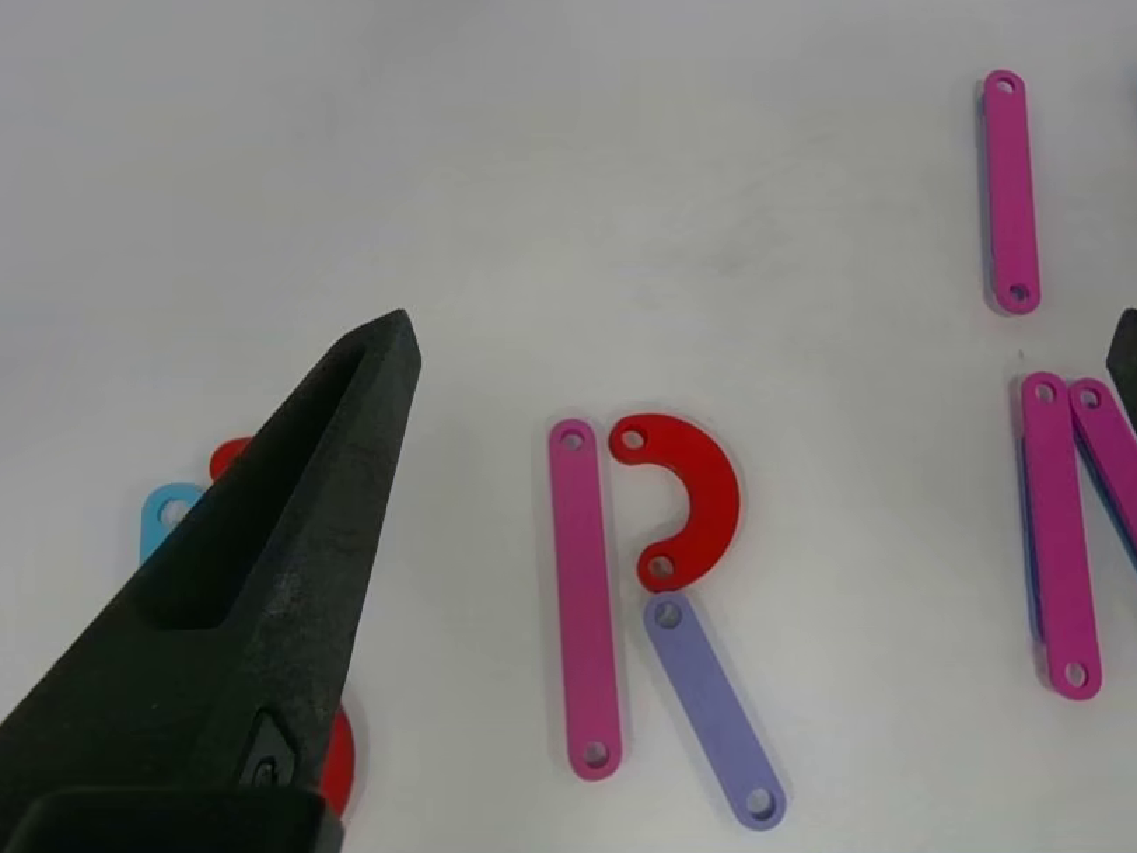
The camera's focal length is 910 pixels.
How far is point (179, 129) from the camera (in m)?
0.387
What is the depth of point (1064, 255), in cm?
42.1
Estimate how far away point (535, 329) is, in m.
0.371
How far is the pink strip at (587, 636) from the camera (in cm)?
32.5
